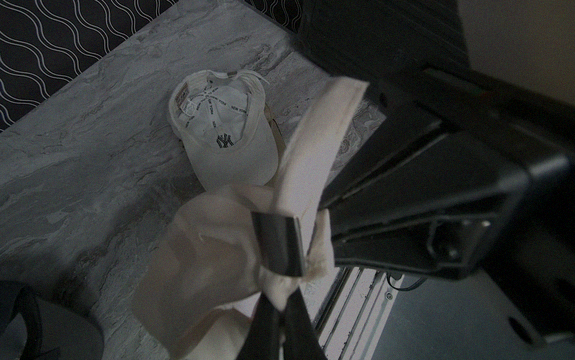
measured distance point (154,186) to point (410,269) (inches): 17
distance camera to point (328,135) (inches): 3
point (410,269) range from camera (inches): 3
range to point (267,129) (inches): 16
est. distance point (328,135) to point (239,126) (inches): 15
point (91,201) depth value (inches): 15
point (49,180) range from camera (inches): 15
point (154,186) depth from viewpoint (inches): 16
